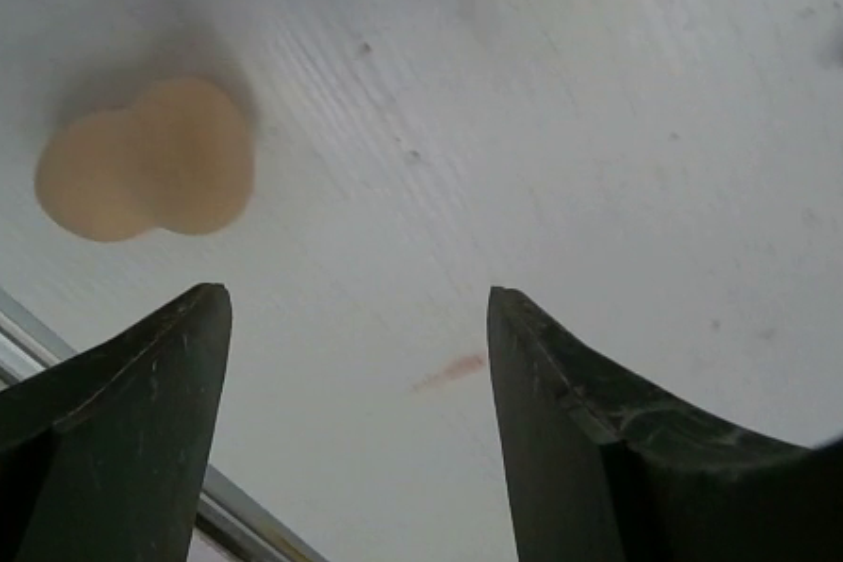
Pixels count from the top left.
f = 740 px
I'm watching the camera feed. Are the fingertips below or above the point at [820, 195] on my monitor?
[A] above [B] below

B

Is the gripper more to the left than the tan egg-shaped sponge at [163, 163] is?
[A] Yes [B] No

B

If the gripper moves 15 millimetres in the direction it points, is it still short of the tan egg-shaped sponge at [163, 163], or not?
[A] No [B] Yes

B

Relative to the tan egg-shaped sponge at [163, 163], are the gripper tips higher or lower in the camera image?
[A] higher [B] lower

B

